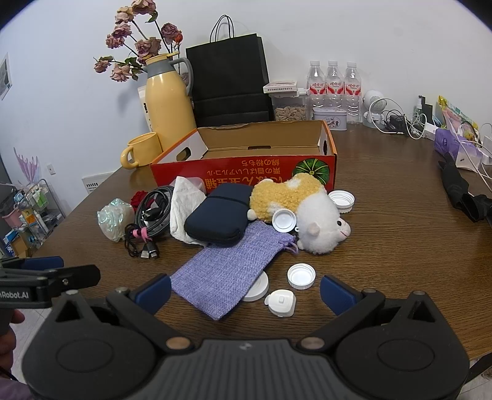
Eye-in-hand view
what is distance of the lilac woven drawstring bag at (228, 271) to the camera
About 25.0 centimetres from the camera.
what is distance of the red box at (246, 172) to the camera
About 36.1 centimetres from the camera.
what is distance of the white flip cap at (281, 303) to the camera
About 20.9 centimetres from the camera.
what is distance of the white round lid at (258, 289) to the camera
About 22.6 centimetres from the camera.
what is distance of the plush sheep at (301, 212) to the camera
About 26.5 centimetres from the camera.
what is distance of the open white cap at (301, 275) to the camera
About 23.3 centimetres from the camera.
